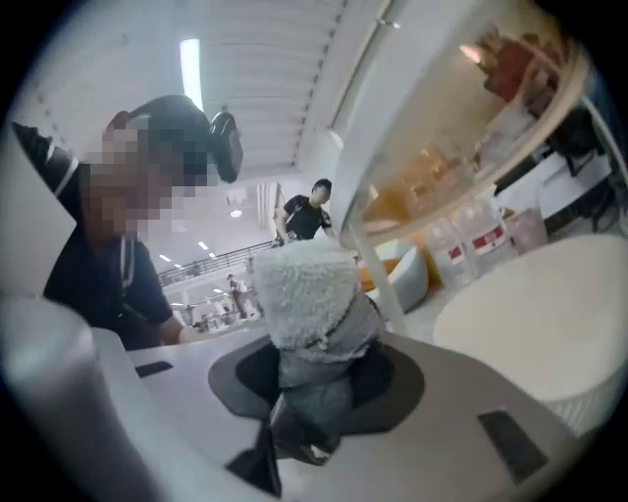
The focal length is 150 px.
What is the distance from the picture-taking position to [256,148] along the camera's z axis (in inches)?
89.24

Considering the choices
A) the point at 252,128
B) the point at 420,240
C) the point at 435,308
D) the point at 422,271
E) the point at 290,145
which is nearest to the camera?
the point at 435,308

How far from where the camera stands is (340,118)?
183.8cm

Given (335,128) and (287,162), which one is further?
(287,162)

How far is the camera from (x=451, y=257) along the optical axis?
77.2 centimetres

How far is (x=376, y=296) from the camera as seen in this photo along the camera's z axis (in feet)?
3.047

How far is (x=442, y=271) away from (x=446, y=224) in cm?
32.9

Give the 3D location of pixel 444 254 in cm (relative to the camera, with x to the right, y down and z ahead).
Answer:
(84.2, 1.8, 81.9)

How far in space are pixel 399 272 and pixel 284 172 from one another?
2.944 metres

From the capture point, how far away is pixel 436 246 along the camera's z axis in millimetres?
881

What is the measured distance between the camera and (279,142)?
2358 millimetres

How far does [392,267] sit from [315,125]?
2.536 m

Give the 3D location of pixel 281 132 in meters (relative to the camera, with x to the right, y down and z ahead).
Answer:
(-0.657, -2.098, 2.178)

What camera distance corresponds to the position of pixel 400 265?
980mm

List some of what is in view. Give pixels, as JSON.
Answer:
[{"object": "cloth", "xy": [305, 284]}, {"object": "leg", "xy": [371, 246]}]

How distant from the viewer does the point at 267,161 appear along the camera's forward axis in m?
2.643

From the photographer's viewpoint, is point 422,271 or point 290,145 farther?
point 290,145

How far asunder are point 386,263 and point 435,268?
1.281 ft
